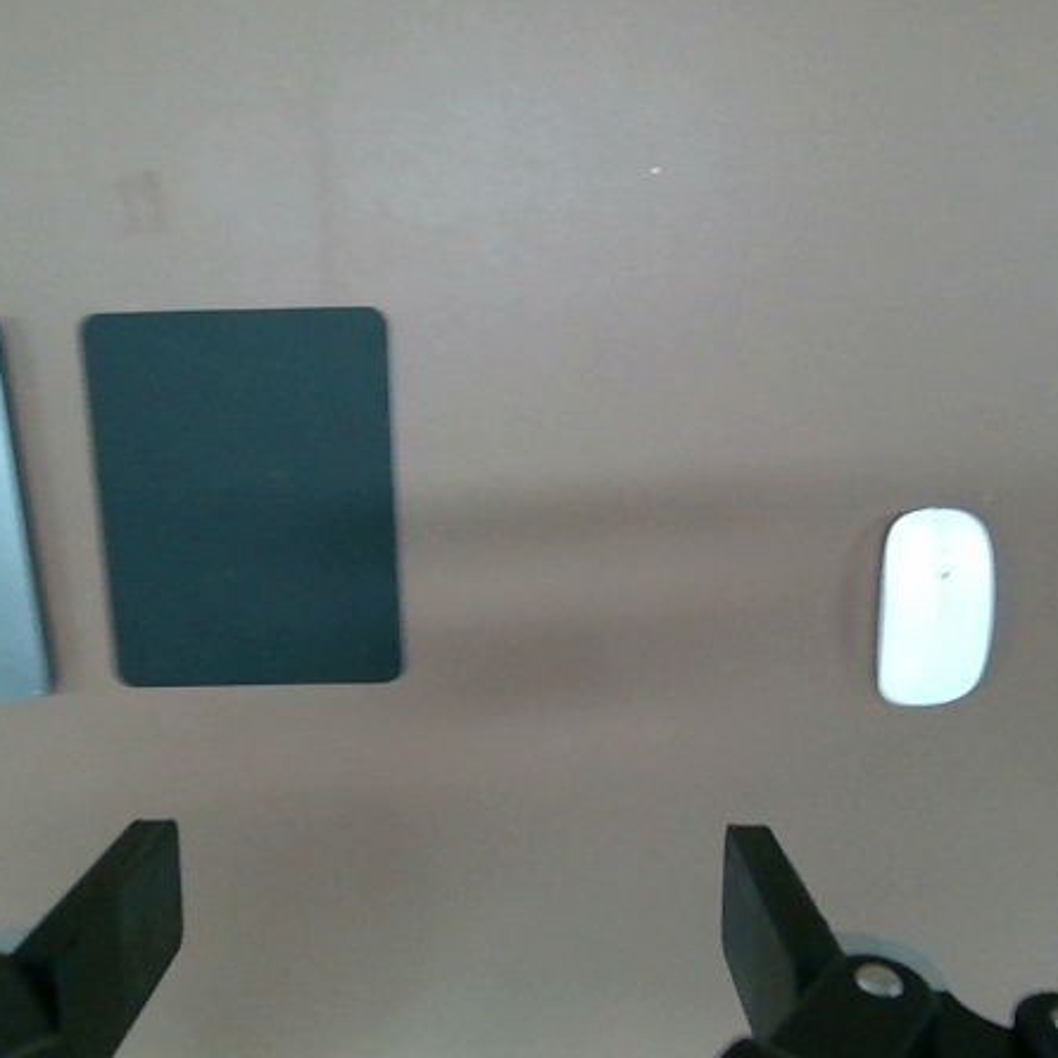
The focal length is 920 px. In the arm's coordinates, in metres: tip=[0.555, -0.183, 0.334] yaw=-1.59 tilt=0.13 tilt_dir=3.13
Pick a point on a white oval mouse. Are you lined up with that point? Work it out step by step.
White oval mouse: at (933, 607)
Spot straight below the gripper: (491, 476)
Error right in the image ~ 0.237 m
Error up in the image ~ -0.072 m
Image right, in the arm's axes = (cos(yaw), sin(yaw)) = (cos(-1.59), sin(-1.59)) = (-0.019, -1.000)
Image up, in the arm's axes = (-sin(yaw), cos(yaw)) = (1.000, -0.019)
Move = error right * image right + error up * image up = 0.237 * (-0.019, -1.000) + (-0.072) * (1.000, -0.019) = (-0.077, -0.236) m
Goal = tip + move = (0.555, -0.183) + (-0.077, -0.236) = (0.478, -0.419) m
Distance to move = sqrt((-0.077)**2 + (-0.236)**2) = 0.248 m
Lined up (within 0.02 m)? 0.248 >= 0.02, so no
